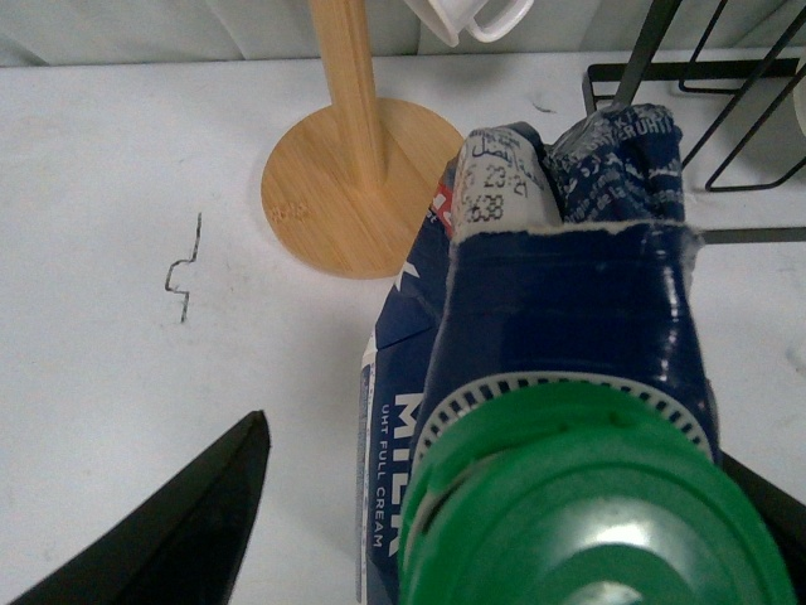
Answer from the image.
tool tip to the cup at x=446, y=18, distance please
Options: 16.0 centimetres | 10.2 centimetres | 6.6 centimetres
16.0 centimetres

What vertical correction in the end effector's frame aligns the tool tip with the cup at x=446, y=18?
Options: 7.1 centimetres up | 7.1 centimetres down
7.1 centimetres up

